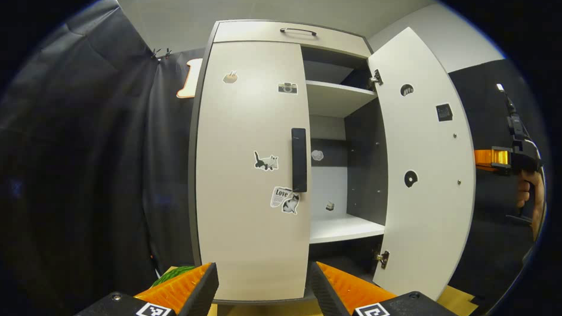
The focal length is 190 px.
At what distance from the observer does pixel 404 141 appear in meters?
0.405

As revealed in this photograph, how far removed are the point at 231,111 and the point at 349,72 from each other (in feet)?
1.673

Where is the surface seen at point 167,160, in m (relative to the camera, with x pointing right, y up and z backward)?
(-0.479, 0.000, -0.713)

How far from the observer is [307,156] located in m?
0.380

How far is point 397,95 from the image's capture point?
0.408m

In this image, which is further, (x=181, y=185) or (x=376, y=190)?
(x=181, y=185)

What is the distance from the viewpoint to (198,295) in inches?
3.01

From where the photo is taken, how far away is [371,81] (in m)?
0.496

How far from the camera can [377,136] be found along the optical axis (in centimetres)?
53.0

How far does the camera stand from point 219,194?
13.91 inches

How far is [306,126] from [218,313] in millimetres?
608

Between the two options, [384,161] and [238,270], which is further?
[384,161]

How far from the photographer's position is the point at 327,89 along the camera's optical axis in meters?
0.482

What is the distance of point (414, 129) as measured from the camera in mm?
367

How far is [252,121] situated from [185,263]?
0.781 meters

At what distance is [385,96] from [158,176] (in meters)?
0.897

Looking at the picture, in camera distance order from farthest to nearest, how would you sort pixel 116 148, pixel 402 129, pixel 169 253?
pixel 169 253
pixel 116 148
pixel 402 129

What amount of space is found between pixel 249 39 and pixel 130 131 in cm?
60.2

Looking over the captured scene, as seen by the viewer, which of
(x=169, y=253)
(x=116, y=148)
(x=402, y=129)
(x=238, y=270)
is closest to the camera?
(x=238, y=270)

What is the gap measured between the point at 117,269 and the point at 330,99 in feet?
3.259

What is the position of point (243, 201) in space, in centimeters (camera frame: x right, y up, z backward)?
(-7.2, -9.5, -35.7)

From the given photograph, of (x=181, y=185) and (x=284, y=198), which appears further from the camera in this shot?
(x=181, y=185)

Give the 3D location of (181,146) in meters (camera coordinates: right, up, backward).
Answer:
(-0.420, 0.067, -0.731)
